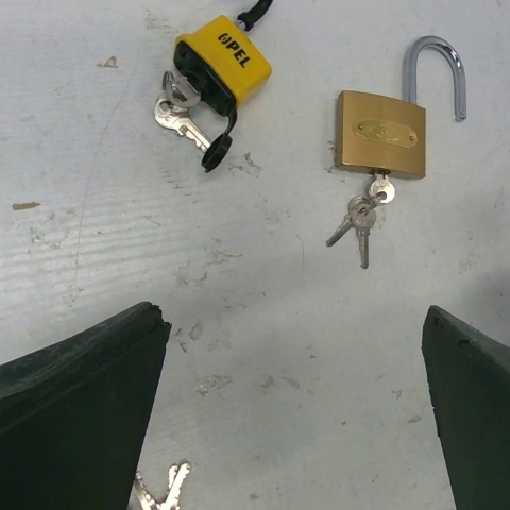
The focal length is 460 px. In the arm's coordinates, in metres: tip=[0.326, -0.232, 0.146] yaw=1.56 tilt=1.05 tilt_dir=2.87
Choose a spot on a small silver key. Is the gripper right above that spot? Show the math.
Small silver key: pixel (381, 190)
Where the gripper would land: (206, 310)
Gap right in the image: about 0.117 m
Gap up in the image: about 0.083 m
Image right, in the arm's axes = (cos(yaw), sin(yaw)) = (cos(1.56), sin(1.56)) = (0.011, 1.000)
Image up, in the arm's axes = (-sin(yaw), cos(yaw)) = (-1.000, 0.011)
Move = gap right * image right + gap up * image up = 0.117 * (0.011, 1.000) + 0.083 * (-1.000, 0.011) = (-0.082, 0.118) m
Target = tip + move = (0.326, -0.232) + (-0.082, 0.118) = (0.244, -0.114) m
Length of the move = sqrt((-0.082)^2 + 0.118^2) = 0.144 m
Lined up (within 0.02 m)? 0.144 >= 0.02, so no
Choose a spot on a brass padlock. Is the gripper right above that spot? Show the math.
Brass padlock: pixel (381, 122)
Where the gripper would land: (206, 310)
Gap right in the image: about 0.109 m
Gap up in the image: about 0.125 m
Image right, in the arm's axes = (cos(yaw), sin(yaw)) = (cos(1.56), sin(1.56)) = (0.011, 1.000)
Image up, in the arm's axes = (-sin(yaw), cos(yaw)) = (-1.000, 0.011)
Move = gap right * image right + gap up * image up = 0.109 * (0.011, 1.000) + 0.125 * (-1.000, 0.011) = (-0.124, 0.110) m
Target = tip + move = (0.326, -0.232) + (-0.124, 0.110) = (0.202, -0.122) m
Length of the move = sqrt((-0.124)^2 + 0.110^2) = 0.166 m
Lined up (within 0.02 m)? 0.166 >= 0.02, so no
